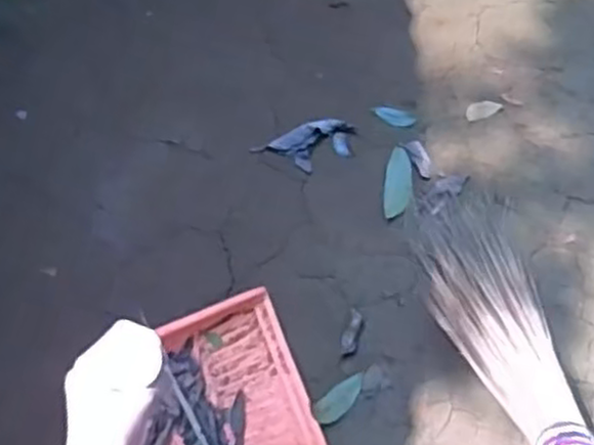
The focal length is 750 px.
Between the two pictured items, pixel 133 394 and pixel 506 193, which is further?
pixel 506 193

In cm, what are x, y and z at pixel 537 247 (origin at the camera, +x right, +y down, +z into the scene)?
(41.0, 4.0, 127.8)

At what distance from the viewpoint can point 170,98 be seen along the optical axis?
1.37 metres

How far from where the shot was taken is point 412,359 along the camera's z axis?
4.049 ft

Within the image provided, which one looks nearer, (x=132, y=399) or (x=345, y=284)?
(x=132, y=399)

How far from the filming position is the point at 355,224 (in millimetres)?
1308

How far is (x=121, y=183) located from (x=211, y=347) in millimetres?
334

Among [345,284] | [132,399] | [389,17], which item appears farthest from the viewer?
[389,17]

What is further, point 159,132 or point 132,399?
point 159,132

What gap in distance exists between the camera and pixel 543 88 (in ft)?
4.59

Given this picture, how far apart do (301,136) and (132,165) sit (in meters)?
0.31

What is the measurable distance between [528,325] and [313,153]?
622 mm

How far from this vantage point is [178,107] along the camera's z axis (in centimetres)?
136.2

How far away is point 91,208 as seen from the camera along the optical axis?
4.253 feet

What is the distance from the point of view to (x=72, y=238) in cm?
128.2

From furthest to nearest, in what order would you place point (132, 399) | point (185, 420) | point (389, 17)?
point (389, 17)
point (185, 420)
point (132, 399)

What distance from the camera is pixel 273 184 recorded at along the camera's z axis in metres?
1.33

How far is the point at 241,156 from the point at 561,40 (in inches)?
26.68

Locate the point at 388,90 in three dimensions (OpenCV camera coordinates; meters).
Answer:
(0.173, -0.250, 1.386)

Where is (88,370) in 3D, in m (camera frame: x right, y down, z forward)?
(-0.149, 0.104, 0.549)

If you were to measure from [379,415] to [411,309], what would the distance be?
0.18 meters

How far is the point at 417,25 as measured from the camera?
1431 mm

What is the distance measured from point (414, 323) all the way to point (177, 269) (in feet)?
1.33
